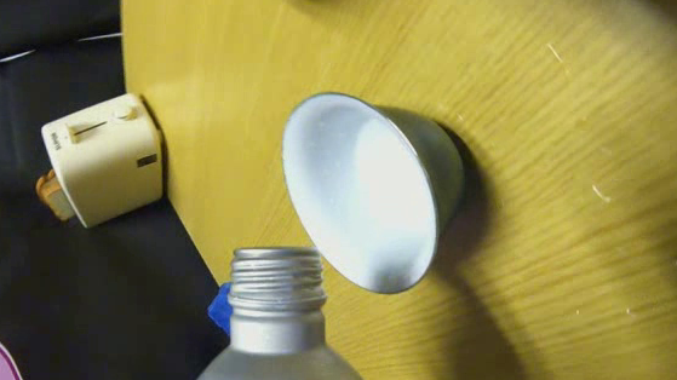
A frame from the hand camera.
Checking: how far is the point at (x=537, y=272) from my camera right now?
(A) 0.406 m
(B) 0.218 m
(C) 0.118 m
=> C
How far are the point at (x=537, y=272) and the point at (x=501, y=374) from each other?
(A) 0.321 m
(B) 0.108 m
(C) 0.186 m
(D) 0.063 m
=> D
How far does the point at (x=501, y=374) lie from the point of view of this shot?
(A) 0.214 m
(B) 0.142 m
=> B
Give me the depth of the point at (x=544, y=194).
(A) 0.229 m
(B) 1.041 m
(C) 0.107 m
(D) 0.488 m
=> C
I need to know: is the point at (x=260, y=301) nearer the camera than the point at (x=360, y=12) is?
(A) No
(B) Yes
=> B
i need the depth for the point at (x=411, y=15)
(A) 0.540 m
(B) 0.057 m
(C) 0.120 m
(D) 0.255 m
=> C
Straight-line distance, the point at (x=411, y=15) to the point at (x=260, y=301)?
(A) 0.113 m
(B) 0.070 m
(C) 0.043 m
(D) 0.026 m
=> A
